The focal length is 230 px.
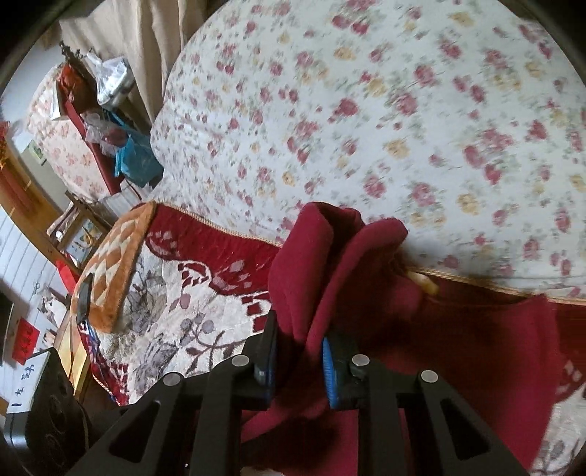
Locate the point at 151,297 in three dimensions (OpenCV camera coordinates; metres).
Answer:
(-0.343, 0.091, 0.460)

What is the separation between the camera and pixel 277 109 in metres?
0.305

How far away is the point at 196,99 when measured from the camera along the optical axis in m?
0.390

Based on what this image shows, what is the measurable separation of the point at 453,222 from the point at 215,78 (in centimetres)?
48.7

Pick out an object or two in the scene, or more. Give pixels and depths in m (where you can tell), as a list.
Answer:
- orange checked cushion (113, 264): 0.466 m
- red garment (329, 264)
- cluttered bench (95, 109)

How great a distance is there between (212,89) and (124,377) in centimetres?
65.6

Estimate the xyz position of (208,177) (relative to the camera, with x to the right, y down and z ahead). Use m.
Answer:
(-0.200, -0.192, 0.473)

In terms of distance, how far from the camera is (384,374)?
67 mm

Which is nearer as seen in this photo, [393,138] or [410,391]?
[410,391]

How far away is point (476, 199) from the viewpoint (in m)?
0.184

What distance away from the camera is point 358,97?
22.1 cm

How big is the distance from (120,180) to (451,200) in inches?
44.11

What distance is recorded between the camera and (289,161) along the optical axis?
32.8 cm

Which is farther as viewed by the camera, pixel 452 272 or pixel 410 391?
pixel 452 272

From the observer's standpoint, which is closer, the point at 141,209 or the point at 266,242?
the point at 266,242

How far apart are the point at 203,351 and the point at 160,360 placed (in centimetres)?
9.7

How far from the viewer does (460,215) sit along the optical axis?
0.665 ft

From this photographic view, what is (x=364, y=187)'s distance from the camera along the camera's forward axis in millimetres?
269
